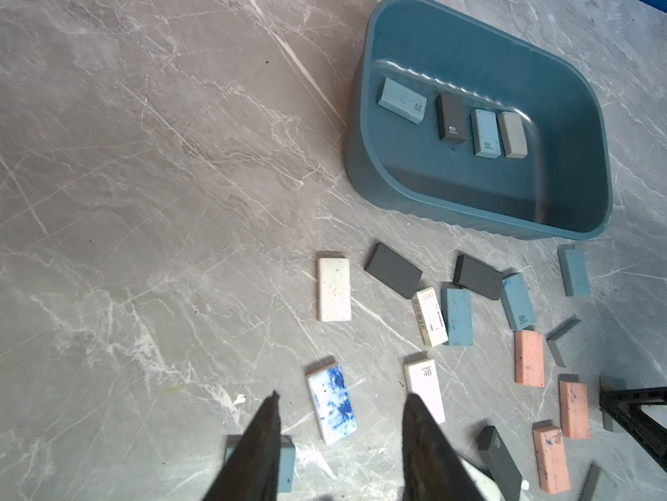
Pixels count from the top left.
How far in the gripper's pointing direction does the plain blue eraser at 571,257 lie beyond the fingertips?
9.1 in.
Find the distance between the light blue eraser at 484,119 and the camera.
The depth is 13.4 in.
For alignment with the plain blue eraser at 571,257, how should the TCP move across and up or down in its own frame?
It's 9.2 in to the right and 3.9 in down.
